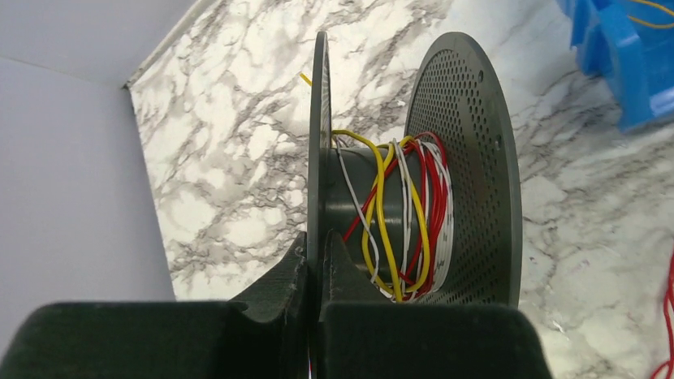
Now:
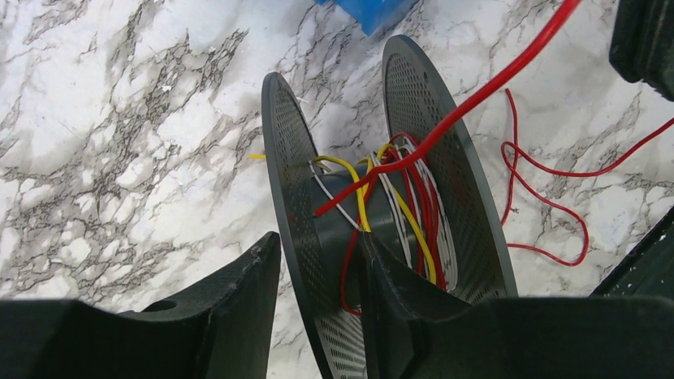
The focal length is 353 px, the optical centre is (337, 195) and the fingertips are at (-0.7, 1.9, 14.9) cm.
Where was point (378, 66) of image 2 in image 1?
[616, 160]
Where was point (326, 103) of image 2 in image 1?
[537, 174]
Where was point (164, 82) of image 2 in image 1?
[401, 97]
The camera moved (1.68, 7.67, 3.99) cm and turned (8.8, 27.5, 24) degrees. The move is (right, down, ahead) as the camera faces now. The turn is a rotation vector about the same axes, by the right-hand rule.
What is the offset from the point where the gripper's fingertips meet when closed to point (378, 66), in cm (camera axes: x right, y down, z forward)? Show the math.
Match in image 1: (616, 160)
Lens distortion: small
Without the rotation = (616, 160) rotated by (-8.8, -27.5, -24) degrees = (387, 159)
Disparity in y = 159 − 66 = 93 px
Pixels from centre = 159 − 195 = -36 px
Depth = (focal length × move down − pixels from centre × move ahead) / disparity = (353 × 7.67 − (-36) × 3.99) / 93 = (2707.51 − (-143.64)) / 93 = 2851.15 / 93 = 30.7 cm
Right of the camera = (x − centre x) × depth / focal length = (378 − 337) × 30.7 / 353 = 3.6 cm
Down from the camera = (y − centre y) × depth / focal length = (66 − 195) × 30.7 / 353 = -11.2 cm
Offset = (right, down, depth) − fingertips = (3.6, -11.2, 30.7) − (-0.7, 1.9, 14.9) = (4.3, -13.1, 15.8) cm
Between the fingers? no
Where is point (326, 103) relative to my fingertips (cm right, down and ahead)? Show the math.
Match in image 1: (537, 174)
Lens distortion: small
Without the rotation = (537, 174) rotated by (-8.8, -27.5, -24) degrees = (342, 191)
Disparity in y = 191 − 103 = 88 px
Pixels from centre = 191 − 195 = -4 px
Depth = (focal length × move down − pixels from centre × move ahead) / disparity = (353 × 7.67 − (-4) × 3.99) / 88 = (2707.51 − (-15.96)) / 88 = 2723.47 / 88 = 30.9 cm
Right of the camera = (x − centre x) × depth / focal length = (326 − 337) × 30.9 / 353 = -1.0 cm
Down from the camera = (y − centre y) × depth / focal length = (103 − 195) × 30.9 / 353 = -8.1 cm
Offset = (right, down, depth) − fingertips = (-1.0, -8.1, 30.9) − (-0.7, 1.9, 14.9) = (-0.3, -10.0, 16.0) cm
Between the fingers? no
